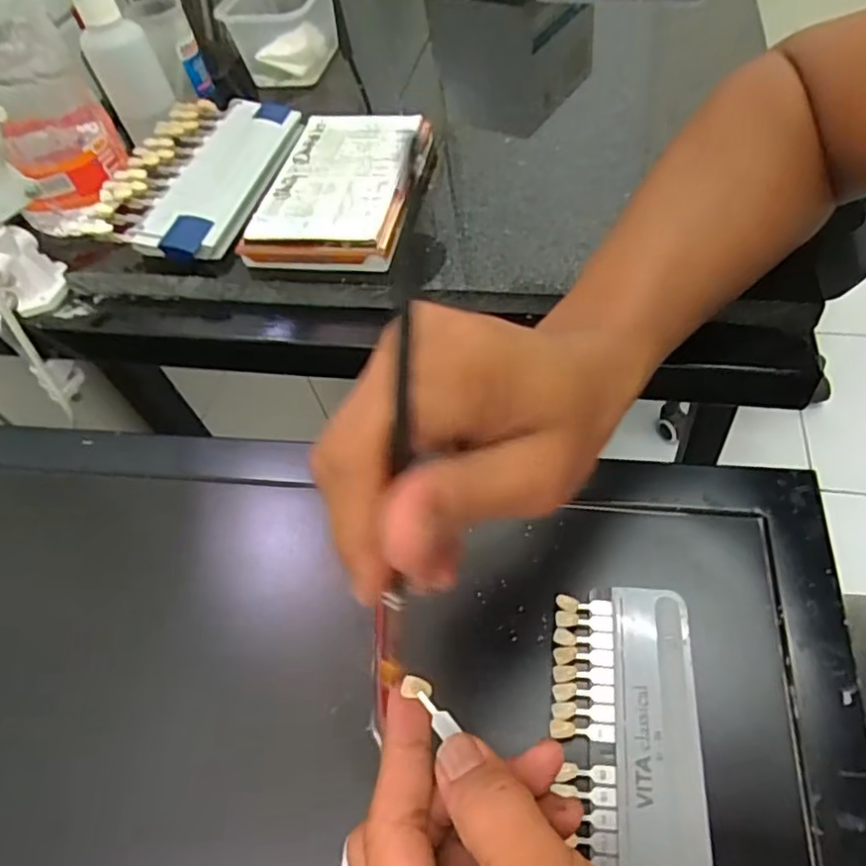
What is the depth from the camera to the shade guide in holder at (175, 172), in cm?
44.0
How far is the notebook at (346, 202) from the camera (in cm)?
41.4
